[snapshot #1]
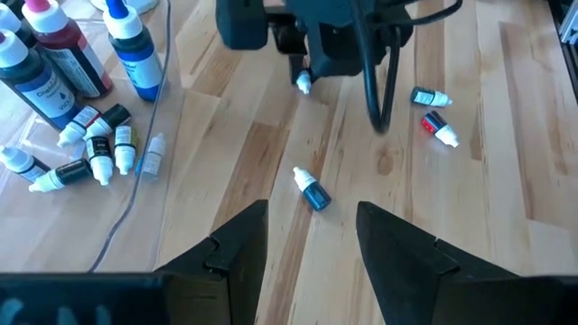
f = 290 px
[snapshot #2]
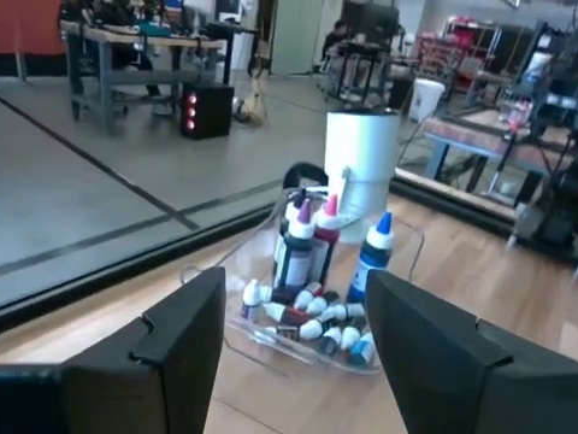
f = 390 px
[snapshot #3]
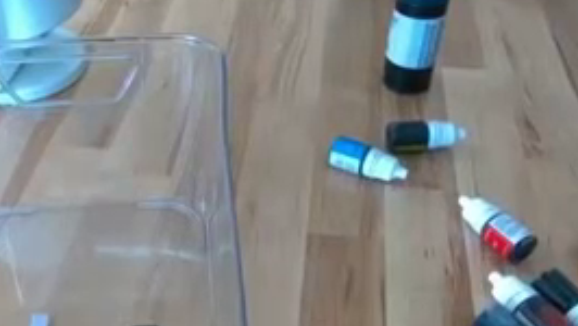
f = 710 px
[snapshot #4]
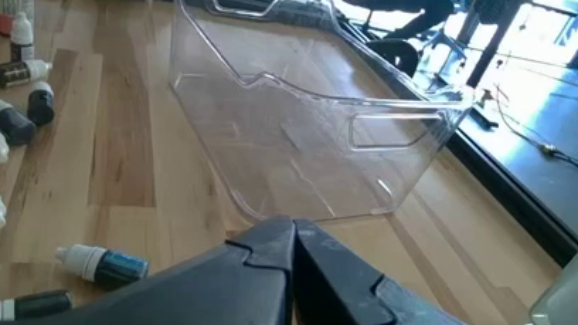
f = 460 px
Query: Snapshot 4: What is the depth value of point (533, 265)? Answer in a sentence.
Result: It's 0.378 m away.
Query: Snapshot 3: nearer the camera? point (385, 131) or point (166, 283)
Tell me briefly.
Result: Looks like point (166, 283).
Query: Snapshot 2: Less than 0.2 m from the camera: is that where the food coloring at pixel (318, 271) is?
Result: no
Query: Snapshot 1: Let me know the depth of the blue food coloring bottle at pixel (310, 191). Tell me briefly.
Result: 0.284 m or so.
